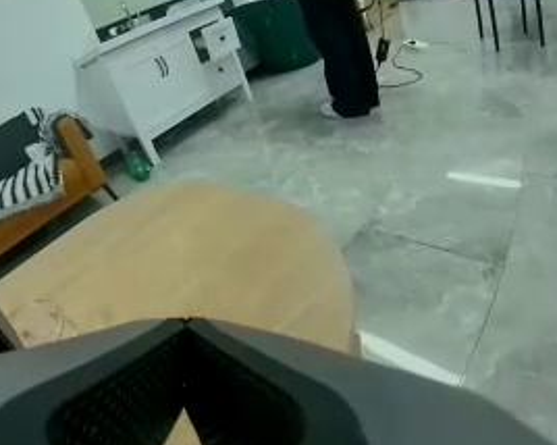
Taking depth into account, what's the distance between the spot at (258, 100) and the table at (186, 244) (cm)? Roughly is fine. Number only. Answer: 189
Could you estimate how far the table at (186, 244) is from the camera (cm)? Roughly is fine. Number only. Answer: 37
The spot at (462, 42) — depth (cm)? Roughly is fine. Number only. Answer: 185
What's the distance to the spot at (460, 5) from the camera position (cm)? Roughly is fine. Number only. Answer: 269
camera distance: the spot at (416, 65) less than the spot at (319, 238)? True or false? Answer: false
